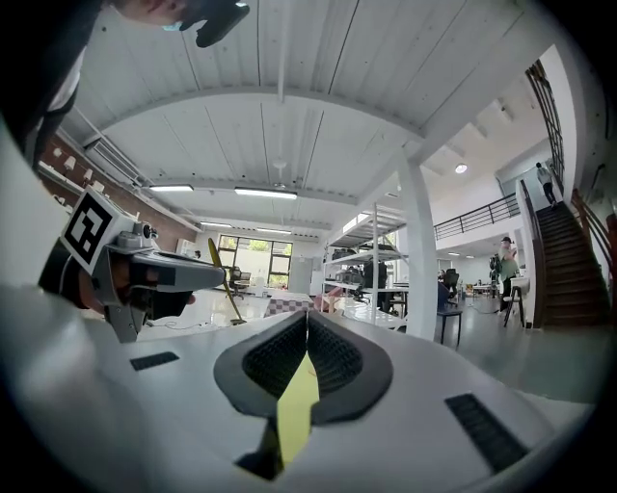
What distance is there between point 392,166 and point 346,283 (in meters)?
1.957

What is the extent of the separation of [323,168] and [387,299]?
102.14 inches

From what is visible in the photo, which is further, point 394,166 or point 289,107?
point 394,166

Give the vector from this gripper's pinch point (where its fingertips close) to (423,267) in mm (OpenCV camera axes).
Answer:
(1170, 208, 1164)

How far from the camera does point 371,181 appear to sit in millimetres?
2484

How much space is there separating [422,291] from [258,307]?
406.3 cm

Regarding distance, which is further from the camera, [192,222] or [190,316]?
[192,222]

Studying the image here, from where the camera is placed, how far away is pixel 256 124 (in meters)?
1.522

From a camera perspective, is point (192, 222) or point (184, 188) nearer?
point (184, 188)

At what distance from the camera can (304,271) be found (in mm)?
5645

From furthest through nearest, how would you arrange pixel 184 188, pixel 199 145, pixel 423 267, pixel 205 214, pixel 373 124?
pixel 205 214 > pixel 184 188 > pixel 199 145 > pixel 373 124 > pixel 423 267

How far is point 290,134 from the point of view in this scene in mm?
1684

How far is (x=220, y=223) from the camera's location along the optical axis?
15.477ft

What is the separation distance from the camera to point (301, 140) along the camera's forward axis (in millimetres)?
1777

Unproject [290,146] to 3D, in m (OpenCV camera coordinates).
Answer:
(-0.291, -1.394, 1.905)

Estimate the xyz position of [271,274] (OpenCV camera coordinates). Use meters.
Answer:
(-1.465, 1.237, 5.279)

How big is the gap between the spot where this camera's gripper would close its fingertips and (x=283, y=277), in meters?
5.473

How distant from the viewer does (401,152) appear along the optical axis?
5.368 feet

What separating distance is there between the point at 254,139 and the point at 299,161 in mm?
769

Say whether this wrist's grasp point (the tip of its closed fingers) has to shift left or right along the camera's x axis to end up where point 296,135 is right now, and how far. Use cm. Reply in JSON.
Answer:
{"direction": "left", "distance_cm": 18.2}

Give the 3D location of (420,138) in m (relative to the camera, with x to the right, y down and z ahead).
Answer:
(1.294, -1.221, 1.249)

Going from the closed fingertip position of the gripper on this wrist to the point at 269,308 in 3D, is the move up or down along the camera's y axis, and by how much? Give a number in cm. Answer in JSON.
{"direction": "down", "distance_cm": 84.9}

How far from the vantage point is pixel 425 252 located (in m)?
1.307

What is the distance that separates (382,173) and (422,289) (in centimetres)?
186.3

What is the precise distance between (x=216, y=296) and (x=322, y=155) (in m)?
5.239

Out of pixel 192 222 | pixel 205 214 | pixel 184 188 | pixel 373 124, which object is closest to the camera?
pixel 373 124

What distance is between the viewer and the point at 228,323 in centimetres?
243.3
